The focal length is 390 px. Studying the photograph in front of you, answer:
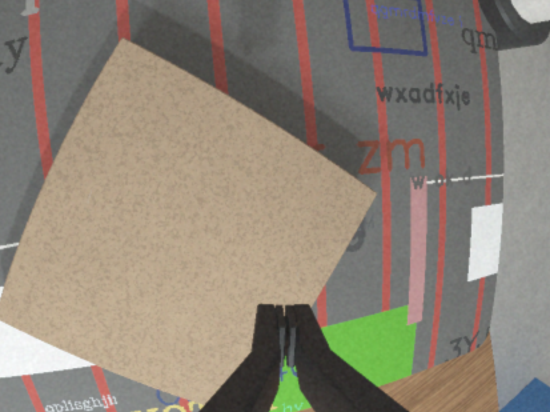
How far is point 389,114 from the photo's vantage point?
0.25 meters

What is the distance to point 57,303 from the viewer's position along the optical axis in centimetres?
17.8

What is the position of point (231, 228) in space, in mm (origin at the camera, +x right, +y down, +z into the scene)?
(-23, 12, 201)

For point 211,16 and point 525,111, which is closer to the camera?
point 211,16

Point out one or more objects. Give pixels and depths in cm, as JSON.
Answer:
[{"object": "box", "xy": [175, 228], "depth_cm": 19.2}]

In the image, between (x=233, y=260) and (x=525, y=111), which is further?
(x=525, y=111)

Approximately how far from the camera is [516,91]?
148.4 centimetres

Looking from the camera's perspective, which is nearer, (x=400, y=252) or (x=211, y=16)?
(x=211, y=16)

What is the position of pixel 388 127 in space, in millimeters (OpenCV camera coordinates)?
(75, -53, 251)

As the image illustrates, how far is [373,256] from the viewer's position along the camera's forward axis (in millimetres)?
263

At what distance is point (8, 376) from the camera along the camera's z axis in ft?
0.65

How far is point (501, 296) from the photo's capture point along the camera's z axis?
1.65 m

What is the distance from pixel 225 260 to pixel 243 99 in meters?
0.09

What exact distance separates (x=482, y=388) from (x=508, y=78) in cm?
158.0

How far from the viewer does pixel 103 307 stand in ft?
0.61

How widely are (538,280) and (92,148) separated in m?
2.20

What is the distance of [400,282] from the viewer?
274mm

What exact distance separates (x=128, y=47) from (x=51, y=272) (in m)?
0.12
